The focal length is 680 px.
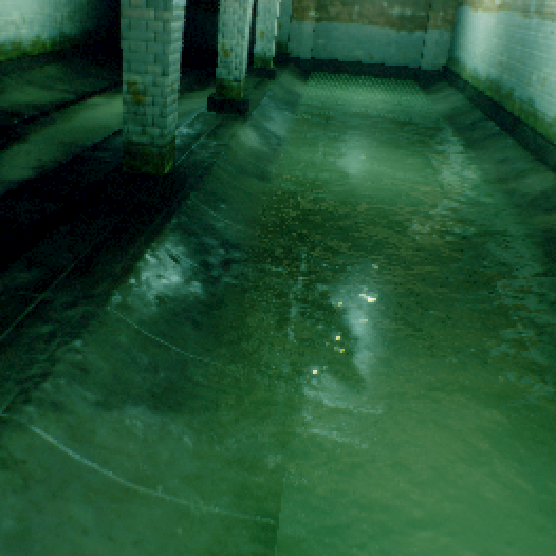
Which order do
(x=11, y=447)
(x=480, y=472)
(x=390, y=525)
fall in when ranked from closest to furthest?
(x=11, y=447) → (x=390, y=525) → (x=480, y=472)

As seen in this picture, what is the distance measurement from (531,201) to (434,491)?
18.2ft

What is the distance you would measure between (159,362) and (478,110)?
445 inches

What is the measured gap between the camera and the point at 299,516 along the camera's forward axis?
3.44 m

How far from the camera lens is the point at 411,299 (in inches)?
238

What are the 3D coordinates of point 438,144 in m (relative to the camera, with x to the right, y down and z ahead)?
(2.73, -2.33, 11.84)

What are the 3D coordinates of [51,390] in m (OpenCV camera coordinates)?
(-1.16, 0.56, 3.39)

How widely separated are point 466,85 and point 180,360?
13.5m

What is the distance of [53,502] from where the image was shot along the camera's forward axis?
2900 millimetres

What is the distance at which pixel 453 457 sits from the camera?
4.03m

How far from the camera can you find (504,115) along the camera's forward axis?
12.1 m

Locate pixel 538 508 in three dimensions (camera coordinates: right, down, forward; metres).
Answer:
(1.35, 1.20, 3.72)

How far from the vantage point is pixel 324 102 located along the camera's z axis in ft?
50.0

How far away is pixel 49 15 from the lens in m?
14.6

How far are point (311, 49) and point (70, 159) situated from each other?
1294 cm

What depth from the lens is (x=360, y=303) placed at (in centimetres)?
585

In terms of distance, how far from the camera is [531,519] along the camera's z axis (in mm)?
3642

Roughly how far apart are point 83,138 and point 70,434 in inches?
318

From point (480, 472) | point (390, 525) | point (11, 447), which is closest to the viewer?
point (11, 447)

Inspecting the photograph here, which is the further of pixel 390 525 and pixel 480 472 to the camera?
pixel 480 472

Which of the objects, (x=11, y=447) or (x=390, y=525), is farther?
(x=390, y=525)

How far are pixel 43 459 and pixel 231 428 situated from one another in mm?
1108
